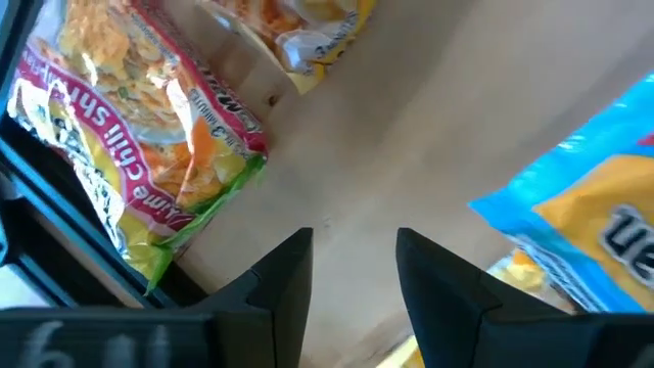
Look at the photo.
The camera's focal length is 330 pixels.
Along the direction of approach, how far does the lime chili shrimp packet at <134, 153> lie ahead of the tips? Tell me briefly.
The lime chili shrimp packet at <134, 153> is 0.040 meters ahead.

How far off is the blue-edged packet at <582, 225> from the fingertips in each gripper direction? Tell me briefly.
Move the gripper 0.065 meters to the right, 0.011 meters up and 0.009 meters back.

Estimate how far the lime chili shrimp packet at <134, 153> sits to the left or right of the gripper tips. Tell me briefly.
0.094 meters to the left.

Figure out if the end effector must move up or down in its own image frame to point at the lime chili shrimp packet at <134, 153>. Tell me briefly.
Up in the wrist-cam view.

